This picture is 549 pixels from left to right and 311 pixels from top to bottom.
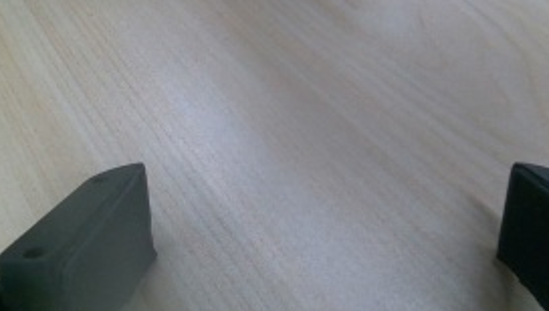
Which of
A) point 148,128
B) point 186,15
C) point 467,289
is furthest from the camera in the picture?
point 186,15

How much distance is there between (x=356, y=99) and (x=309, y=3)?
1.59 inches

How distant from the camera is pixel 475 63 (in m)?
0.130

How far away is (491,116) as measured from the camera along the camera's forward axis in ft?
0.396

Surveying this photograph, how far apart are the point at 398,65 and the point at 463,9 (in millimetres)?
33

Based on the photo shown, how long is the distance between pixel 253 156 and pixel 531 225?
6.6 cm

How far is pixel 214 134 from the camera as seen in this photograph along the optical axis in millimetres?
121

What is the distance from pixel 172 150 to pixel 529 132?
0.097 meters

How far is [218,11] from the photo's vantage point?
0.143 m

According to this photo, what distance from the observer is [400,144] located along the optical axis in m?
0.117

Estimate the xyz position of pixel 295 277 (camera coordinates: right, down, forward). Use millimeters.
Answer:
(5, 28, 101)

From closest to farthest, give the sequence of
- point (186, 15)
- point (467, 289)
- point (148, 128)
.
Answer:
point (467, 289) < point (148, 128) < point (186, 15)

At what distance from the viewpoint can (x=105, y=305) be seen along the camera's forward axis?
72 millimetres

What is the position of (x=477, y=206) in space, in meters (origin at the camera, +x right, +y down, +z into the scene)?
(0.051, 0.013, 0.108)

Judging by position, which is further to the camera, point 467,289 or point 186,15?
point 186,15

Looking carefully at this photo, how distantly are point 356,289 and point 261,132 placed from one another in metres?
0.048

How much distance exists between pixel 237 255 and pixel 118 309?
0.034 metres

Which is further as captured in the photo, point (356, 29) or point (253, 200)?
point (356, 29)

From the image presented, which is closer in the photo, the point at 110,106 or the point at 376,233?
the point at 376,233

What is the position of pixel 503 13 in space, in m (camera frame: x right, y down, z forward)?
(0.074, -0.046, 0.139)

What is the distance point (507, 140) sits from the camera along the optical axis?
11.7 cm

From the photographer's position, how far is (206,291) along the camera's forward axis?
3.96 inches

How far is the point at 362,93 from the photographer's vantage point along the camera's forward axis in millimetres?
125
